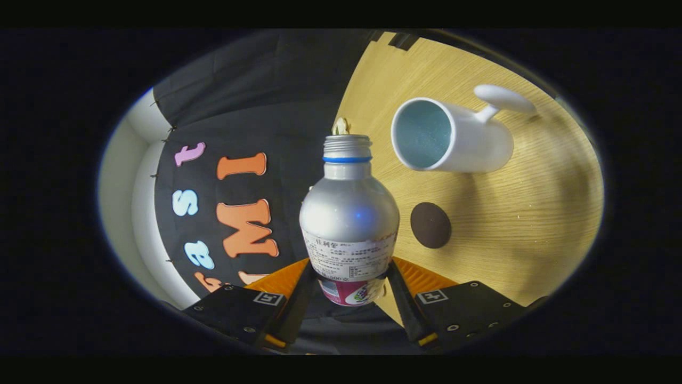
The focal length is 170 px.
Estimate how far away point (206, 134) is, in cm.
61.8
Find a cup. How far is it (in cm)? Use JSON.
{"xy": [453, 150], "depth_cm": 8.0}
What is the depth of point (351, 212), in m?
0.089
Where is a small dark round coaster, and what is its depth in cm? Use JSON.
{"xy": [429, 222], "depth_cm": 21.4}
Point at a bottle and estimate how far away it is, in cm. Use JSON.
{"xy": [349, 219], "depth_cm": 8.8}
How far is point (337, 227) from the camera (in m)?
0.089
